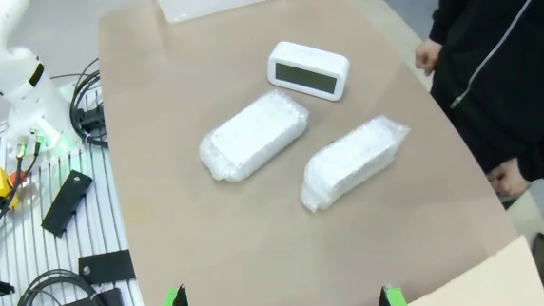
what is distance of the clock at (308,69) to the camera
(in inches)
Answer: 21in, roughly.
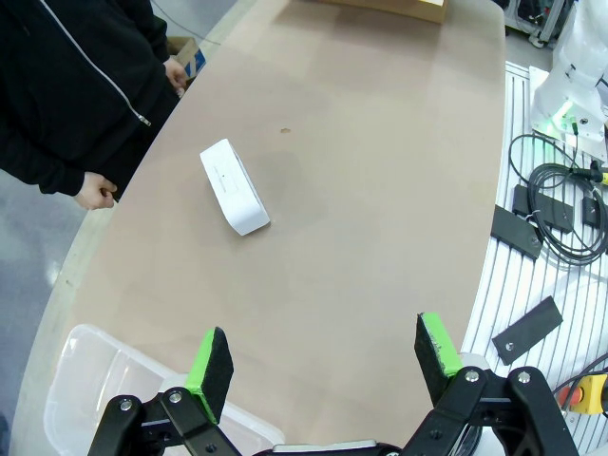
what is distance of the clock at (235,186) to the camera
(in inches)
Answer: 18in, roughly.
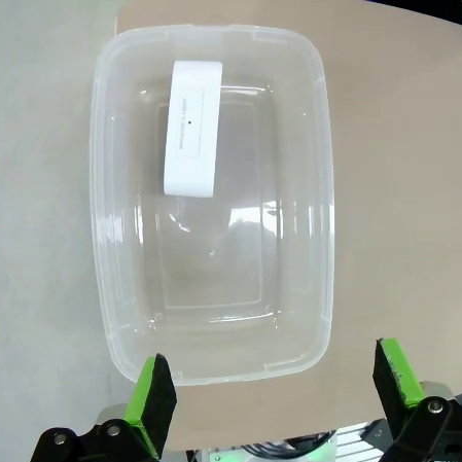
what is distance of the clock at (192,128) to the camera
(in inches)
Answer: 13in, roughly.
